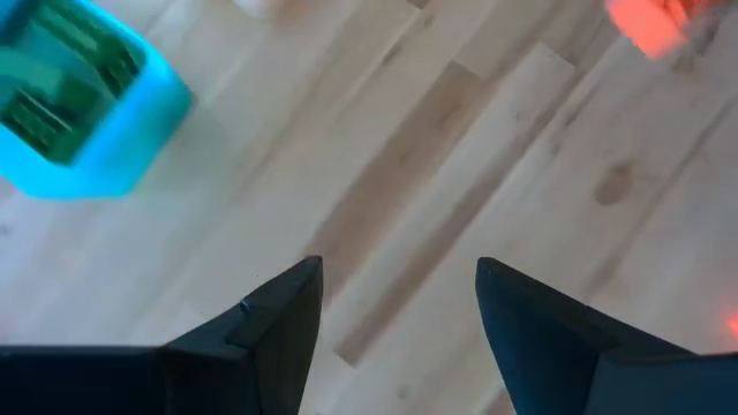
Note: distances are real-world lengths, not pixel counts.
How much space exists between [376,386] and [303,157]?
18.0 centimetres

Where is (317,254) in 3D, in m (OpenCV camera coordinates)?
(-0.041, 0.033, 0.284)

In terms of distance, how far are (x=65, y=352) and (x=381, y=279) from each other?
24.8 cm

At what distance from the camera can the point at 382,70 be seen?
0.966 feet

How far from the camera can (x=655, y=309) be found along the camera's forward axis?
0.849ft

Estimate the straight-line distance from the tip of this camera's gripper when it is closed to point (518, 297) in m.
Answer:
0.035

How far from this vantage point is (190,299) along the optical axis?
288mm

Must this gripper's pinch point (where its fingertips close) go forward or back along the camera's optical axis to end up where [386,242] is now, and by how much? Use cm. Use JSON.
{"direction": "forward", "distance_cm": 17.1}

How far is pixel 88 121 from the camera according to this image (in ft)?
0.998

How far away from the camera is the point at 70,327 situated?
0.965 ft

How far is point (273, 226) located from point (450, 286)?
141 millimetres

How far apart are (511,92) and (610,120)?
0.246 feet

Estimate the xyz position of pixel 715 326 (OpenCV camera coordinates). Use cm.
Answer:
(23.6, 8.0, 25.4)

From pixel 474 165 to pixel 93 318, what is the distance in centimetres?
32.1

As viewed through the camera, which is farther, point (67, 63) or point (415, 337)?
point (67, 63)

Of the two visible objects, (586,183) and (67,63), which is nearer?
(586,183)

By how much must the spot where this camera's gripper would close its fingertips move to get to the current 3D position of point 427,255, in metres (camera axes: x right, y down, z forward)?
(0.031, 0.014, 0.167)

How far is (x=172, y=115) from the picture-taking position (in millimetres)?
291

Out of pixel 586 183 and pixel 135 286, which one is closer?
pixel 586 183

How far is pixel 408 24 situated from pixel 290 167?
0.486 feet

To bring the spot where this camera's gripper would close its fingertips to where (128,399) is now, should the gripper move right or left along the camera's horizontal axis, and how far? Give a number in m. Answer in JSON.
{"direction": "left", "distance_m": 0.033}

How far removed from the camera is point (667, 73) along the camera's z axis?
27.5 cm

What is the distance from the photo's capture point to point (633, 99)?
27.5 cm

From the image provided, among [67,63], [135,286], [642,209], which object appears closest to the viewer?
[642,209]

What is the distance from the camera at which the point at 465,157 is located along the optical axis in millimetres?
282

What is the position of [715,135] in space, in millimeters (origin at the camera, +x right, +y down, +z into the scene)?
(249, -54, 267)

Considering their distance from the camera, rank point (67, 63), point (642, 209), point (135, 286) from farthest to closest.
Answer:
point (67, 63), point (135, 286), point (642, 209)
